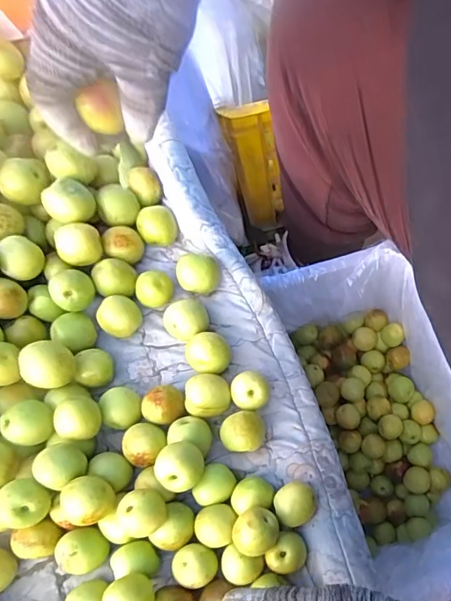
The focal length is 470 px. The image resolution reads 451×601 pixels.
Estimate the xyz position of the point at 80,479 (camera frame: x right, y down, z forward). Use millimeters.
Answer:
(-105, 141, 366)

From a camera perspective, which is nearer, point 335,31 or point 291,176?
point 335,31

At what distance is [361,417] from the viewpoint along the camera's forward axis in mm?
638

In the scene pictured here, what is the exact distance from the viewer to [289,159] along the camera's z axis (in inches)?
21.44

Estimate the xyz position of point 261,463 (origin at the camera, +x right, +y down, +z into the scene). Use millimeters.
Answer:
(34, 145, 389)

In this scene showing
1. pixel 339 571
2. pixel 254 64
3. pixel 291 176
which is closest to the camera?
pixel 339 571

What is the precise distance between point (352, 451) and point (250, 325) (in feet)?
0.981

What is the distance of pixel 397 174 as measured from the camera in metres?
0.454

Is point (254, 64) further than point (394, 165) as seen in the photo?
Yes

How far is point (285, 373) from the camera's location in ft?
1.427

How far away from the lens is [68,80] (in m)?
0.355

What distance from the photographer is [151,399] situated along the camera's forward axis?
409 millimetres

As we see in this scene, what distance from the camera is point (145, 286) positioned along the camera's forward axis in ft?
1.507

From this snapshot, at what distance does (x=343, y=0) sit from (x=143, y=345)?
330 millimetres

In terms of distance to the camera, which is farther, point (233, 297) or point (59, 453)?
point (233, 297)

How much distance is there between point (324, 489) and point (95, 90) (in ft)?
1.082

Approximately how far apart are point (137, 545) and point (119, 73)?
1.078ft

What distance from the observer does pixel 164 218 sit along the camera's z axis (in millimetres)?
497

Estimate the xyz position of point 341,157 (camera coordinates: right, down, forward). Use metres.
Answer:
(0.120, -0.130, 0.478)

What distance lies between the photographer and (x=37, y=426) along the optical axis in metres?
0.405

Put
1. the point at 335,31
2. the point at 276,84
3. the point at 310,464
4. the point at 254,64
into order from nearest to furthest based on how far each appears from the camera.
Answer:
the point at 310,464, the point at 335,31, the point at 276,84, the point at 254,64

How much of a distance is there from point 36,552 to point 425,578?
38.8cm

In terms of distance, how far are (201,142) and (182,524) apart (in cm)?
55.6
